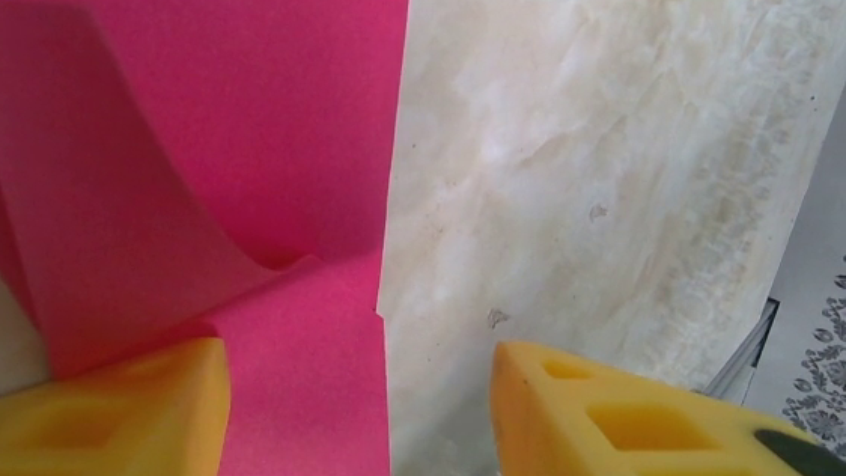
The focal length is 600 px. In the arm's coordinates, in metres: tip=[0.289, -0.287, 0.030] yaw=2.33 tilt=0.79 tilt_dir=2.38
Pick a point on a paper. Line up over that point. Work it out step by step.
Paper: at (155, 124)
Spot straight below the gripper: (308, 330)
Gap right in the image ≈ -0.021 m
Gap up in the image ≈ 0.042 m
Image right, in the arm's axes = (cos(yaw), sin(yaw)) = (cos(2.33), sin(2.33)) = (-0.688, 0.725)
Image up, in the arm's axes = (-sin(yaw), cos(yaw)) = (-0.725, -0.688)
Move = gap right * image right + gap up * image up = -0.021 * (-0.688, 0.725) + 0.042 * (-0.725, -0.688) = (-0.016, -0.044) m
Target = tip + move = (0.289, -0.287) + (-0.016, -0.044) = (0.273, -0.331) m
Length of the move = sqrt((-0.016)^2 + (-0.044)^2) = 0.047 m
Lined up already (within 0.02 m)? 0.047 >= 0.02, so no
